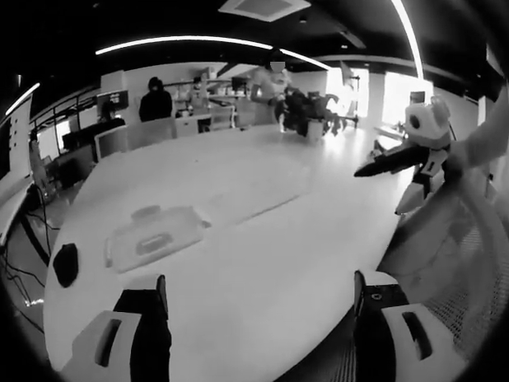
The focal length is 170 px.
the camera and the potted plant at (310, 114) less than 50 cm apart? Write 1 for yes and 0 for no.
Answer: 0
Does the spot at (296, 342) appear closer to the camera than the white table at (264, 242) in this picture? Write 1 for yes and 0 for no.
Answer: 1
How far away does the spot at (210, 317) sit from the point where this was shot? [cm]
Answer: 15.2
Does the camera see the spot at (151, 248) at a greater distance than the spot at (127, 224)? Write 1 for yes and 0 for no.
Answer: 0
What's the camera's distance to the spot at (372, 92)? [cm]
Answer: 385.5
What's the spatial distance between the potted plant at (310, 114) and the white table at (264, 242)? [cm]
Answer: 69.8
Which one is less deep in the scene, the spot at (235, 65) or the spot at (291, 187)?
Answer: spot at (291, 187)
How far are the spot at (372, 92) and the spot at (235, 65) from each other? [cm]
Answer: 431.8
